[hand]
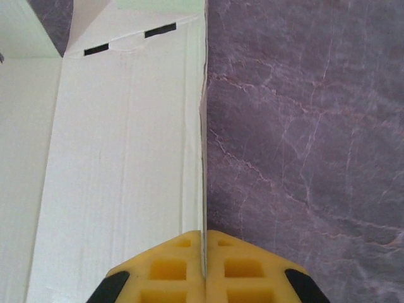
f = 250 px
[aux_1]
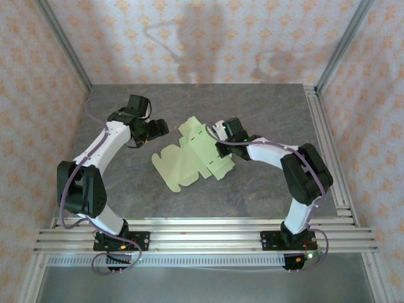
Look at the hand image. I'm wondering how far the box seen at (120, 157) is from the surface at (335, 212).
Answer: Best guess: 12.5 cm.
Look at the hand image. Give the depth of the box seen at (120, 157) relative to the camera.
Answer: Roughly 14.0 cm from the viewpoint.
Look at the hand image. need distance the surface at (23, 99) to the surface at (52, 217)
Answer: ~7.7 cm
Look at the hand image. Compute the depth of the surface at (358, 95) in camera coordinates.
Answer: I'd say 15.4 cm.
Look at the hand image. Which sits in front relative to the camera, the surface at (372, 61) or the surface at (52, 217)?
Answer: The closer one is the surface at (52, 217).
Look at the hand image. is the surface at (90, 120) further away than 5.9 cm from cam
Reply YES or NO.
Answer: YES.
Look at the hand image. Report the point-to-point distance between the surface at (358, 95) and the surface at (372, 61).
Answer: Looks like 2.7 cm.
